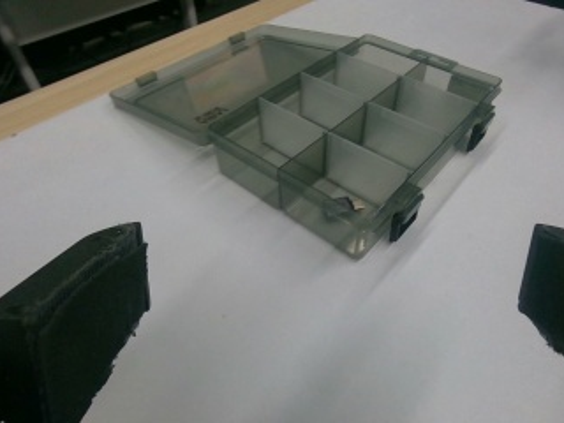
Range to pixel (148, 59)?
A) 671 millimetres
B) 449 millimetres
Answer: B) 449 millimetres
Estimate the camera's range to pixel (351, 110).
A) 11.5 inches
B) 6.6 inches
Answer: A) 11.5 inches
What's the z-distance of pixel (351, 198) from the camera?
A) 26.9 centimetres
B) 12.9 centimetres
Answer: A) 26.9 centimetres
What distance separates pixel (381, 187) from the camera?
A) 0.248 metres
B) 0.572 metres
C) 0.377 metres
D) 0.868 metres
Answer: A) 0.248 metres
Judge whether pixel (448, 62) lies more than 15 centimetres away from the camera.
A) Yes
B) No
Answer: A) Yes
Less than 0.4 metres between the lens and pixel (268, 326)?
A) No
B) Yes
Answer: B) Yes
